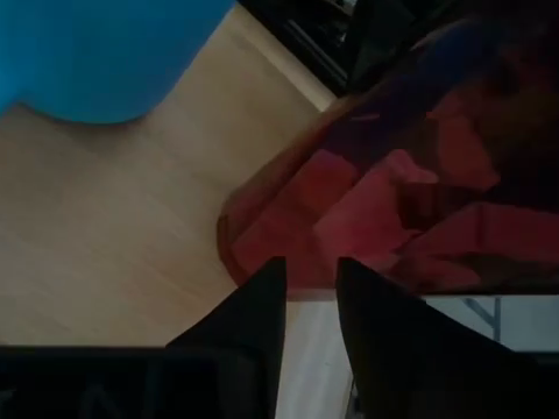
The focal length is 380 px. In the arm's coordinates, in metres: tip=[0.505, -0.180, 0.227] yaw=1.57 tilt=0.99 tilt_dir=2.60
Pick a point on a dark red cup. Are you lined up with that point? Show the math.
Dark red cup: pixel (464, 175)
Going straight down, the gripper lands at: (190, 320)
Gap right in the image ≈ 0.011 m
Gap up in the image ≈ 0.018 m
Image right, in the arm's axes = (cos(yaw), sin(yaw)) = (cos(1.57), sin(1.57)) = (0.001, 1.000)
Image up, in the arm's axes = (-sin(yaw), cos(yaw)) = (-1.000, 0.001)
Move = gap right * image right + gap up * image up = 0.011 * (0.001, 1.000) + 0.018 * (-1.000, 0.001) = (-0.018, 0.011) m
New position = tip + move = (0.505, -0.180) + (-0.018, 0.011) = (0.487, -0.169) m
Distance to move = sqrt((-0.018)^2 + 0.011^2) = 0.021 m
Lined up (within 0.02 m)? 0.021 >= 0.02, so no
